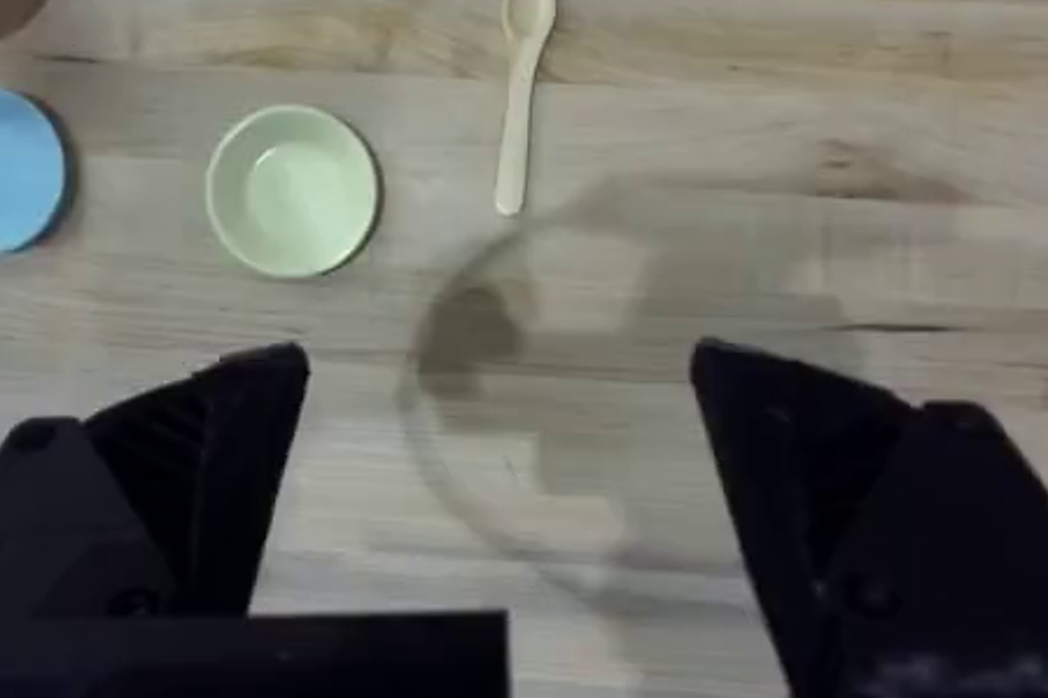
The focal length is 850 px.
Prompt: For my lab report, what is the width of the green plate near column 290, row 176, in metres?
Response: I'd estimate 0.080 metres.

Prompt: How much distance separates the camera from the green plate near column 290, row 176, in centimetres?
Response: 39.8 centimetres, roughly.

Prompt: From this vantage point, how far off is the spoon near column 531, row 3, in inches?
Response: The depth is 15.4 inches.

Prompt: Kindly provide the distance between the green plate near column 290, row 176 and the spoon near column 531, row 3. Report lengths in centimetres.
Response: ~13.6 centimetres

